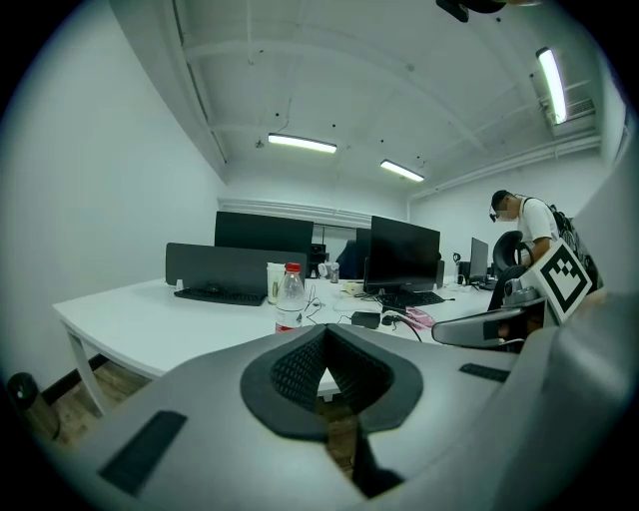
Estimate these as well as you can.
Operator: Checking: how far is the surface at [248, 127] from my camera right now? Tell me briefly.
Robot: In camera coordinates, the surface at [248, 127] has a depth of 212.4 centimetres.
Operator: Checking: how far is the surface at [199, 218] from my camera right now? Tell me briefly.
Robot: In camera coordinates, the surface at [199, 218] has a depth of 210.0 centimetres.
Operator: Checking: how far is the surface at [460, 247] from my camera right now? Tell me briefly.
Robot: In camera coordinates, the surface at [460, 247] has a depth of 274.9 centimetres.
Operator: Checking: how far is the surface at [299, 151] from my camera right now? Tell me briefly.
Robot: In camera coordinates, the surface at [299, 151] has a depth of 307.9 centimetres.
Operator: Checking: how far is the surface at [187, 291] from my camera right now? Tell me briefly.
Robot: In camera coordinates, the surface at [187, 291] has a depth of 59.2 centimetres.
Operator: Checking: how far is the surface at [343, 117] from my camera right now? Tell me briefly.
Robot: In camera coordinates, the surface at [343, 117] has a depth of 218.4 centimetres.
